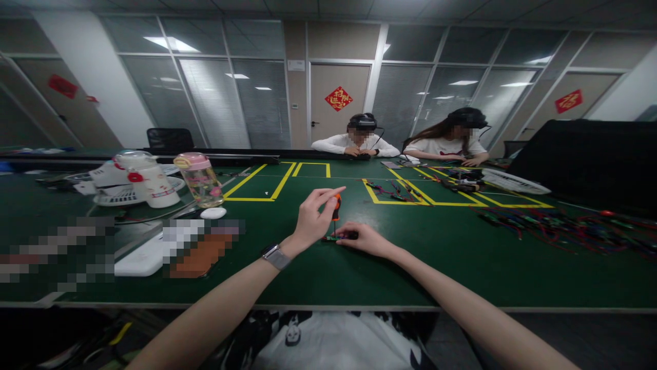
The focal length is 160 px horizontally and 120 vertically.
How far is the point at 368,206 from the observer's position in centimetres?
54.5

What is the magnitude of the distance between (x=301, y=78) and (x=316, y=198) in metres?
3.15

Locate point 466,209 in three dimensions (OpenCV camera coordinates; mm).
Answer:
(479, 137, 530)

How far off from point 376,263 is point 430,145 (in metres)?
1.50

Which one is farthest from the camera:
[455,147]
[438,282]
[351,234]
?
[455,147]

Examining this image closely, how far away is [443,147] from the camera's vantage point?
138.0 cm

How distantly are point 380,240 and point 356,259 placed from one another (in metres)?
0.07

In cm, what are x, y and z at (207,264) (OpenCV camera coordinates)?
(-21.5, 20.9, 28.9)

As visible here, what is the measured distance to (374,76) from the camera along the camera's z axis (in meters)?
2.49

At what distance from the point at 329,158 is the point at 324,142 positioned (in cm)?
18.1

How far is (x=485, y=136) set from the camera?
10.750ft

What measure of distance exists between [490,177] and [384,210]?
0.65m

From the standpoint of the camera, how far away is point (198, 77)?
2819mm

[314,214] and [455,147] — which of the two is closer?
[314,214]

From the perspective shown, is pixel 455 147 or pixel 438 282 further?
pixel 455 147

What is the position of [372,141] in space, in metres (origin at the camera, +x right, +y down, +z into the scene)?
(0.391, -0.403, 1.272)

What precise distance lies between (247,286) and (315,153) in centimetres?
132.5

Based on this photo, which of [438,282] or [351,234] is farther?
[351,234]

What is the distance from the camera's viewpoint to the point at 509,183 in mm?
698

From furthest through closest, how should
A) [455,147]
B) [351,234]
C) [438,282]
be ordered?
[455,147]
[351,234]
[438,282]

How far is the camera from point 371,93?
2.72 meters

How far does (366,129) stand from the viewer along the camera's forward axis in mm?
1181

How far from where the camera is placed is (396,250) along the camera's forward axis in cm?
29.6
